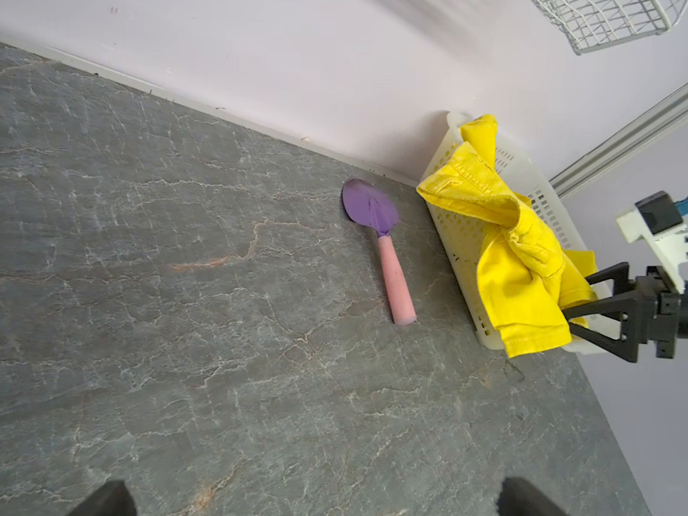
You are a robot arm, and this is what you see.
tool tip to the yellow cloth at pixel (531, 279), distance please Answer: 38.4 centimeters.
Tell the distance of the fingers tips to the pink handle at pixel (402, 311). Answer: 34.5 centimeters.
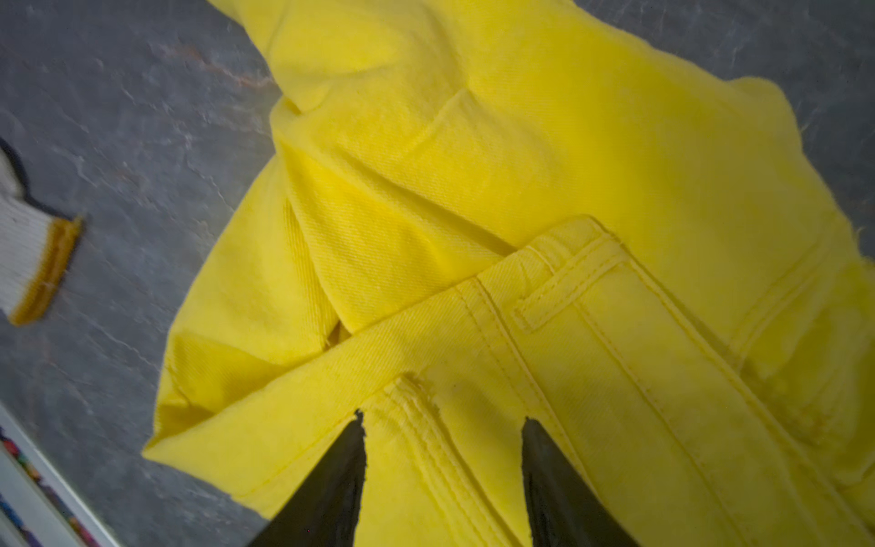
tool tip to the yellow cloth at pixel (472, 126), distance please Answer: 12.0 centimeters.
